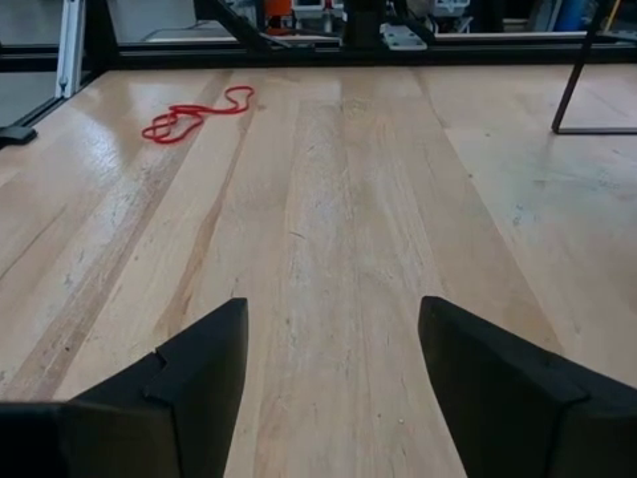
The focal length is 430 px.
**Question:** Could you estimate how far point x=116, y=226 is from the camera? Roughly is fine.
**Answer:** 29 cm

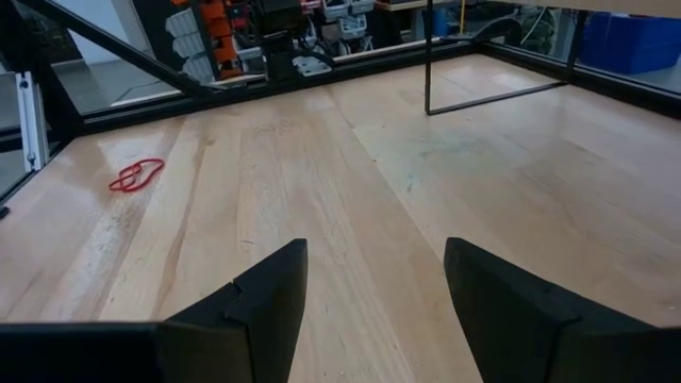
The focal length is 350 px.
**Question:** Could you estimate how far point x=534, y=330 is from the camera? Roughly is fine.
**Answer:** 6 cm

